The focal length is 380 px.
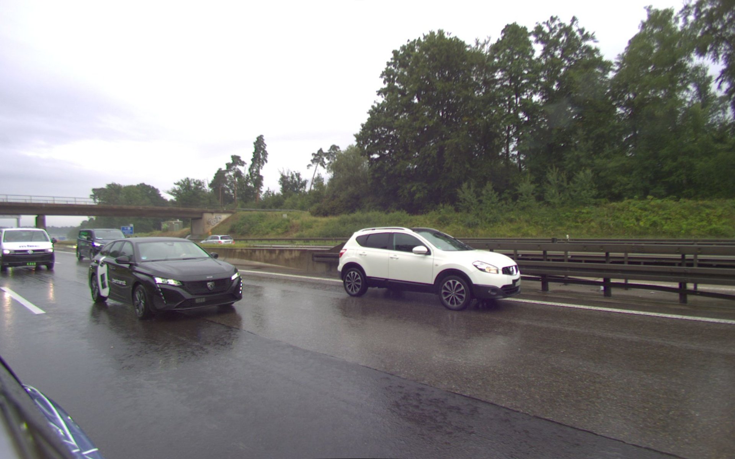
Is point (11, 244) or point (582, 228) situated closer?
point (11, 244)

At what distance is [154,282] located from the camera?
22.6ft

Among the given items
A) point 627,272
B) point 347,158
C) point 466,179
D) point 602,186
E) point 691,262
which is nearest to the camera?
point 627,272

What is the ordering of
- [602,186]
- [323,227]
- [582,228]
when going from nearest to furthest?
[582,228], [602,186], [323,227]

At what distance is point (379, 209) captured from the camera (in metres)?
59.8

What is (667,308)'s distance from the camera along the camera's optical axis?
24.9ft

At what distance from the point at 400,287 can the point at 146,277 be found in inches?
191

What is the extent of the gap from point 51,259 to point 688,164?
49.1 m

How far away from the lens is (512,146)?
148 ft

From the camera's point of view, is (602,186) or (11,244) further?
(602,186)

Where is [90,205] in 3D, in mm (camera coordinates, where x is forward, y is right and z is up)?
(60860, -43306, 3440)

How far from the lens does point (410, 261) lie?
7948 mm

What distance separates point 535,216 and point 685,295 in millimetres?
28432

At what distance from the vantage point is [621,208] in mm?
31351

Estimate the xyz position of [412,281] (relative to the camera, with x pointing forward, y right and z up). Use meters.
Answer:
(7.93, 1.06, -1.08)

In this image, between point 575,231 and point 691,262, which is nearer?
point 691,262

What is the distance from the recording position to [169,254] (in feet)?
29.4

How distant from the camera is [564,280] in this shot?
913cm

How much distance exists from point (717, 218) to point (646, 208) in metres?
4.56

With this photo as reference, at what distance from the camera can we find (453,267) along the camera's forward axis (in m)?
7.50

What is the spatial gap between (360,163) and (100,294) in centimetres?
5840

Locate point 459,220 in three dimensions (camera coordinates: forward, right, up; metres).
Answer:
(40.23, 10.35, 0.74)

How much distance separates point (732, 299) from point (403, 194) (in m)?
45.1
